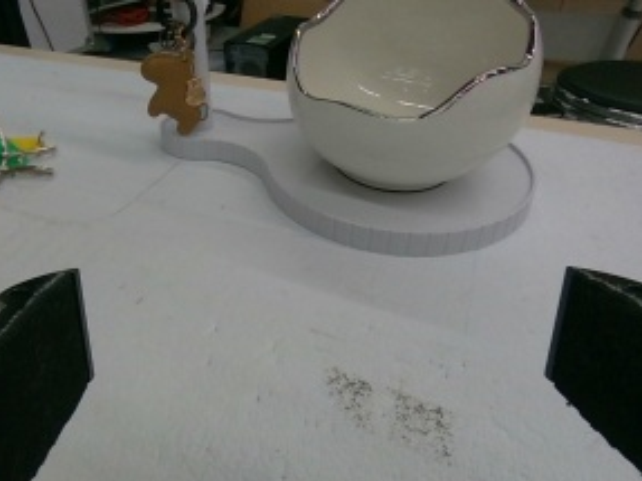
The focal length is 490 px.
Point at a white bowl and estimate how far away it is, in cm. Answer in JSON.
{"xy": [412, 81], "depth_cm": 31.1}
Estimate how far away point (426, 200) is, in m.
0.277
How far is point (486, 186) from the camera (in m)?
0.288
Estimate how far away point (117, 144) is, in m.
0.365
